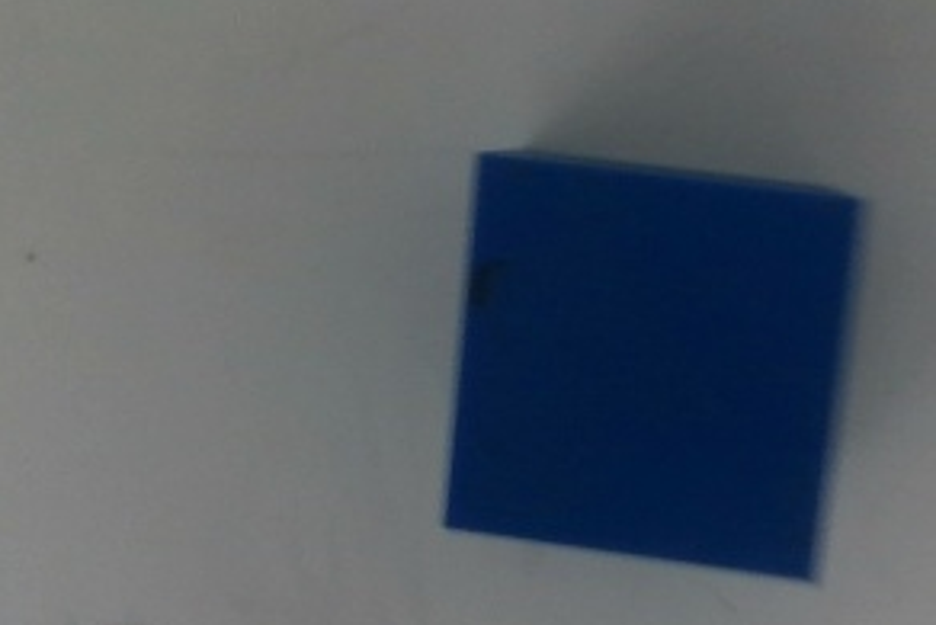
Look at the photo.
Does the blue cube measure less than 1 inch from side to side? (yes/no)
no
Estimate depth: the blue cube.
It's about 7.2 inches away.
